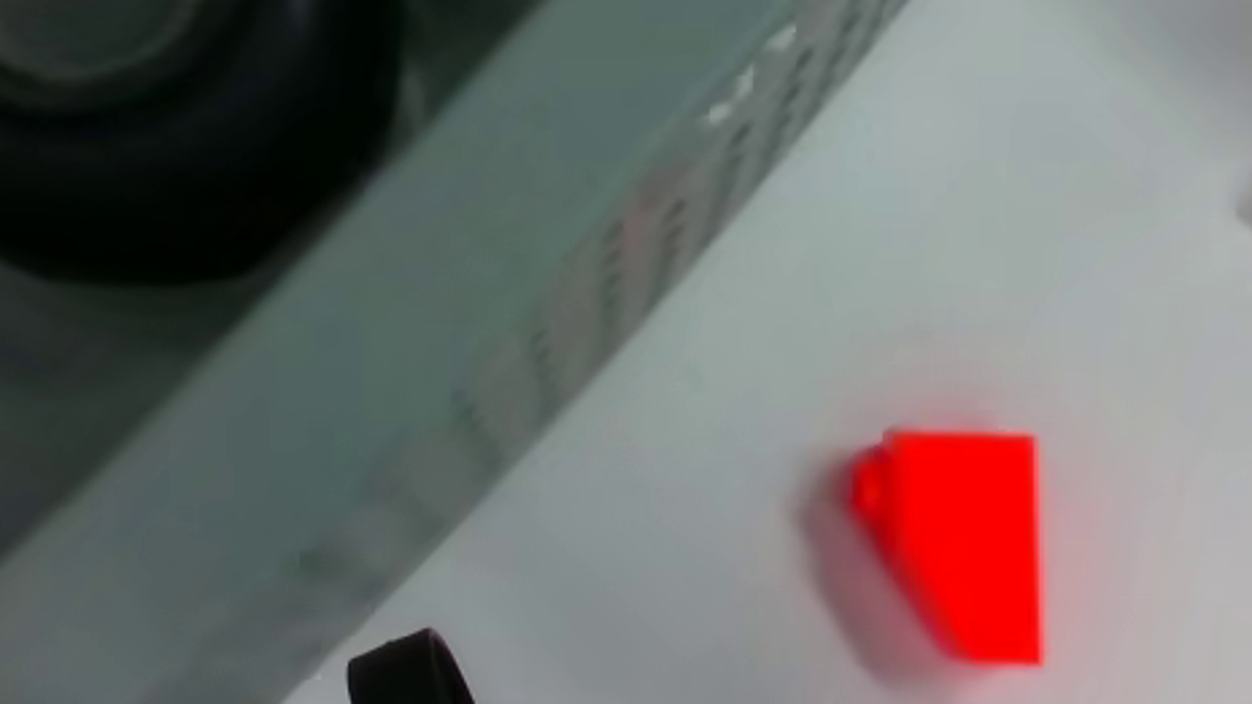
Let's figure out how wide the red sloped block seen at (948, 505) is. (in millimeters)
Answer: 21 mm
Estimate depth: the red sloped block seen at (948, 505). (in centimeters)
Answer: 22.4 cm
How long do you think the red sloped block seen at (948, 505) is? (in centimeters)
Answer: 3.0 cm
